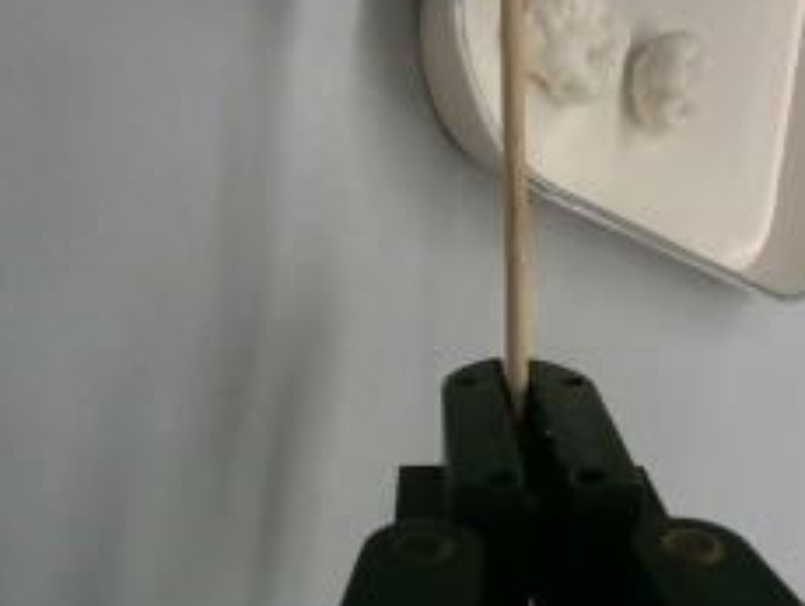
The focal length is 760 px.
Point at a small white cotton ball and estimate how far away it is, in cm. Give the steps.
Position in the image: (673, 61)
Endpoints: (666, 36), (666, 131)
Apparent size = 131 - 36 = 95 px
Real size: about 2.0 cm
Depth = focal length * real size / apparent size = 760 * 2.0 / 95 = 16.0 cm
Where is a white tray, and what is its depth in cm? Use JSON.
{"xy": [722, 190], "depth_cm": 20.4}
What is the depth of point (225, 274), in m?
0.12
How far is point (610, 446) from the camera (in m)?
0.08
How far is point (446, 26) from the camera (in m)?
0.12
